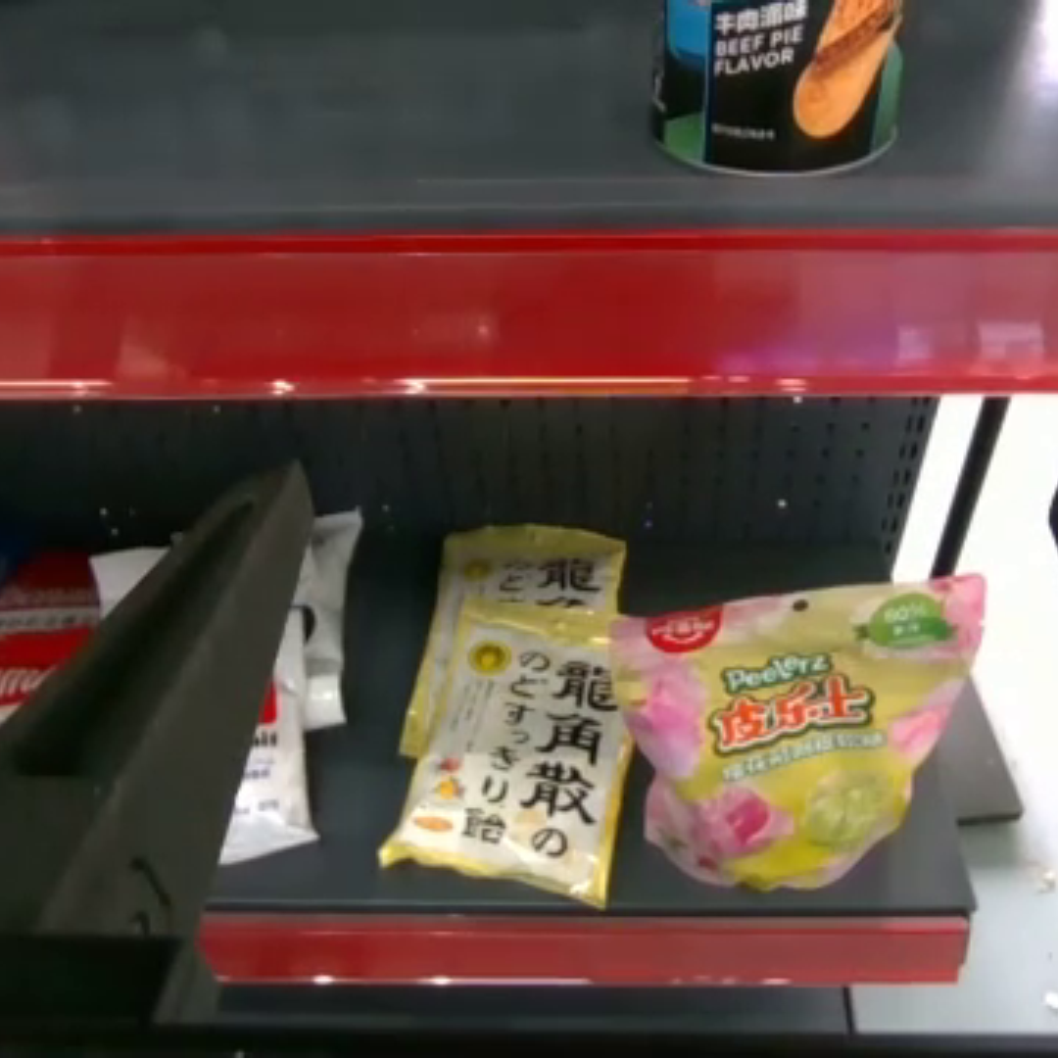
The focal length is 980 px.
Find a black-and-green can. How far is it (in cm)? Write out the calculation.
Pixel: (783, 72)
Edge pixels: (653, 86), (897, 86)
Size in the image = 897 - 653 = 244 px
Physical size: about 6.0 cm
Depth = focal length * physical size / size in the image = 980 * 6.0 / 244 = 24.1 cm
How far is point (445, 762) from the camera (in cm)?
58.7
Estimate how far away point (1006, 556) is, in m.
1.397
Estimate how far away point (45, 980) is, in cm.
6.3
